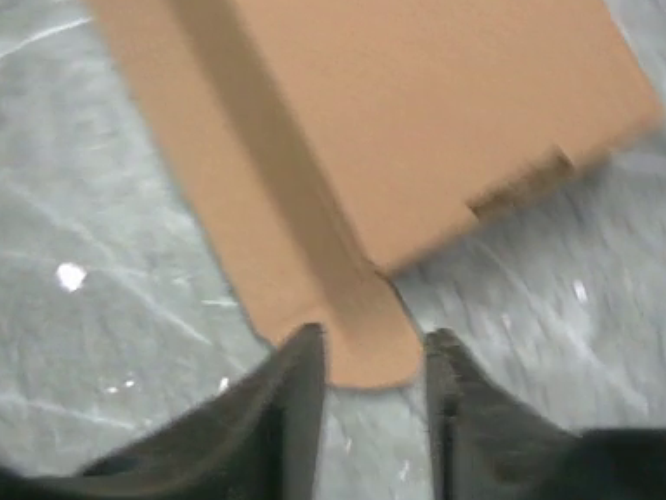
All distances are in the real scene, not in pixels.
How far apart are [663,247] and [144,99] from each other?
192 millimetres

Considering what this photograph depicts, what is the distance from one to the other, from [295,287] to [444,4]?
10.8cm

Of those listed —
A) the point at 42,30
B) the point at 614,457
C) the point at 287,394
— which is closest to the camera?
the point at 614,457

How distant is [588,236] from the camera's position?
9.12 inches

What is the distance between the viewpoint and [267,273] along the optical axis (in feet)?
0.803

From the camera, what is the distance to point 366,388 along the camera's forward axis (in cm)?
23.9

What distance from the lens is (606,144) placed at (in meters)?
0.182

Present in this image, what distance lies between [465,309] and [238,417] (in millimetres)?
160

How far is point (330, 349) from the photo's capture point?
0.236 meters

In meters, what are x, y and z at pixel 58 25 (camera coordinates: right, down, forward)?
(-0.099, -0.081, 0.258)

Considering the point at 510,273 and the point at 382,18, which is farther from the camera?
the point at 510,273

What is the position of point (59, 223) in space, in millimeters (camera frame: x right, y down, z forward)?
(-97, -10, 255)

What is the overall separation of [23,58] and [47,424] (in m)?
0.132

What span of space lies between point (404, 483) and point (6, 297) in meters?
0.157

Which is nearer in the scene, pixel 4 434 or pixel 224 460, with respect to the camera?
pixel 224 460

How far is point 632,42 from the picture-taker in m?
0.232

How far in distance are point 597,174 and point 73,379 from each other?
200mm

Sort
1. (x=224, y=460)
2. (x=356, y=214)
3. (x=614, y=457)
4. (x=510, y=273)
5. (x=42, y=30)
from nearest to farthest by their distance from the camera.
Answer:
(x=614, y=457)
(x=224, y=460)
(x=356, y=214)
(x=510, y=273)
(x=42, y=30)

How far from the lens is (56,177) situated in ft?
0.838

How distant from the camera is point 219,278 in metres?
0.247

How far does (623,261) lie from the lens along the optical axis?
230 mm

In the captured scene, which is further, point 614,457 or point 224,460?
point 224,460

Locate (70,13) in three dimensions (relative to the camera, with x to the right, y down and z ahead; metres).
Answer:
(-0.095, -0.086, 0.257)
